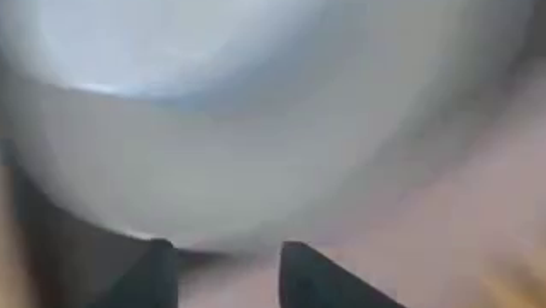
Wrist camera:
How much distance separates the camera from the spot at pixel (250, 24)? Around 9.6 inches.
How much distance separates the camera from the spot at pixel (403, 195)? Around 8.5 inches.
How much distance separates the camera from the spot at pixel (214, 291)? Around 9.4 inches.
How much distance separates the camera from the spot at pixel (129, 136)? Around 10.4 inches.
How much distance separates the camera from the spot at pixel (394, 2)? Around 9.2 inches.
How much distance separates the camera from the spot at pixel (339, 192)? Around 8.8 inches.
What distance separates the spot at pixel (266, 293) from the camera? Around 9.1 inches.
